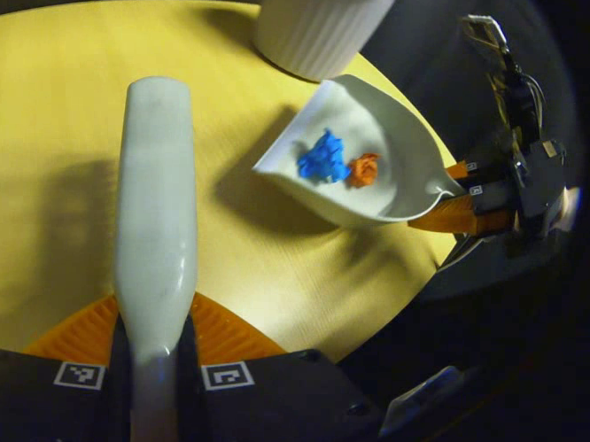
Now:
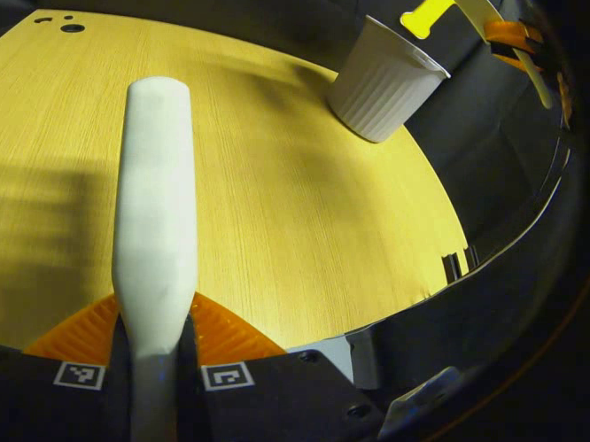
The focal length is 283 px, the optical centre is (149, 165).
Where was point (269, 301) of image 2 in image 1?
hidden
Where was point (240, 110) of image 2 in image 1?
hidden
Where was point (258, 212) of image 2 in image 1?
hidden
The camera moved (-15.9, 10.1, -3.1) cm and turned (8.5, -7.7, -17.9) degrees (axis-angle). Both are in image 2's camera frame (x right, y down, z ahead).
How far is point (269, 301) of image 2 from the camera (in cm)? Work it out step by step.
In image 1: hidden, so can't triangulate
Depth by eye: about 25.0 cm
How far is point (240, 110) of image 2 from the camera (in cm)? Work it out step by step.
In image 1: hidden, so can't triangulate
Depth by eye: about 46.7 cm
